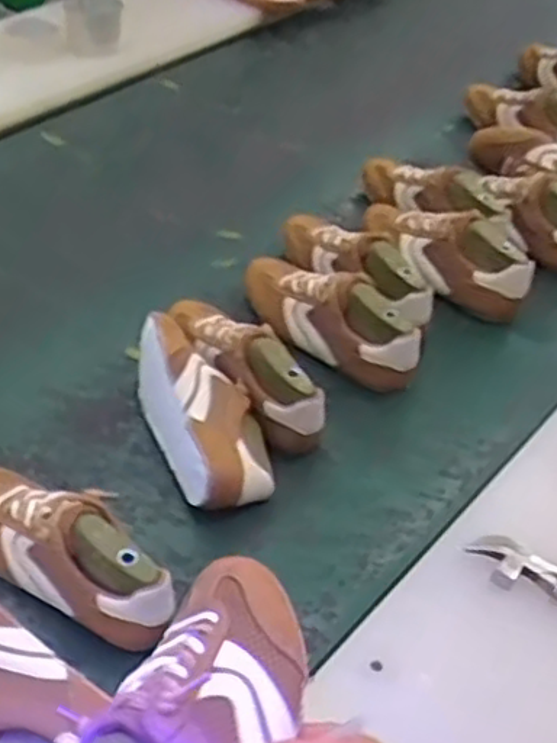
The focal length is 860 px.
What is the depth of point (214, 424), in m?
0.800
